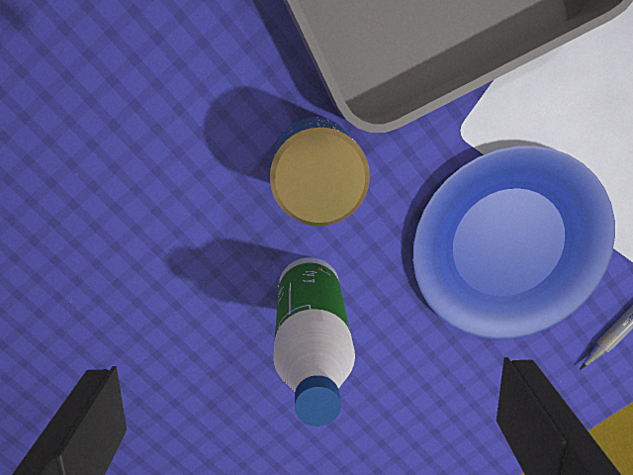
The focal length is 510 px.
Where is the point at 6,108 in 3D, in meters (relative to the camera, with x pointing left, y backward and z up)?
(0.276, -0.450, 0.115)

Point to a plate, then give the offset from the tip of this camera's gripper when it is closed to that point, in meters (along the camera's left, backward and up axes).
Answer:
(513, 242), offset (-0.198, -0.400, 0.027)

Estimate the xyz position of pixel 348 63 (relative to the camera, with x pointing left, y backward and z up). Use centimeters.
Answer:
(-2.8, -44.8, 15.4)

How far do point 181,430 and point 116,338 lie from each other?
0.129 m

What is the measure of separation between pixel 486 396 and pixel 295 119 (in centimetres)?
36.7

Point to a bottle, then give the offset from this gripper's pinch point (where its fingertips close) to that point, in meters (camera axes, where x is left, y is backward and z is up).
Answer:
(313, 339), offset (0.002, -0.257, -0.041)

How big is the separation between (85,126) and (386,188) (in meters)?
0.283

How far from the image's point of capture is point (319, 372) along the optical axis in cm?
34.1

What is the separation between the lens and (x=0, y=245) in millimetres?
488

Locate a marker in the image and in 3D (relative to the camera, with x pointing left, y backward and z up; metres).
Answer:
(611, 337), at (-0.311, -0.532, -0.106)

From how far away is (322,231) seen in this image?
0.497 m

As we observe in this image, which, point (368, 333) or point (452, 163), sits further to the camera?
point (368, 333)

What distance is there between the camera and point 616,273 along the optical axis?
1.722ft

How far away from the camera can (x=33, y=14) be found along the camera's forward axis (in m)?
0.428

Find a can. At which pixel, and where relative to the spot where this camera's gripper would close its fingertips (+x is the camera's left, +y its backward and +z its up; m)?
(318, 172), offset (-0.003, -0.264, 0.079)

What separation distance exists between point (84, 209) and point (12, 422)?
26.0 centimetres

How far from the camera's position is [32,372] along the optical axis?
1.741 ft

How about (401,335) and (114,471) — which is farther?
(114,471)

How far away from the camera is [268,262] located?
50.5 cm

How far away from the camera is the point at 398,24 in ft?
1.442

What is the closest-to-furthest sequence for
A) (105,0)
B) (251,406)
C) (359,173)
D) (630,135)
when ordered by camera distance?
(359,173) < (105,0) < (630,135) < (251,406)
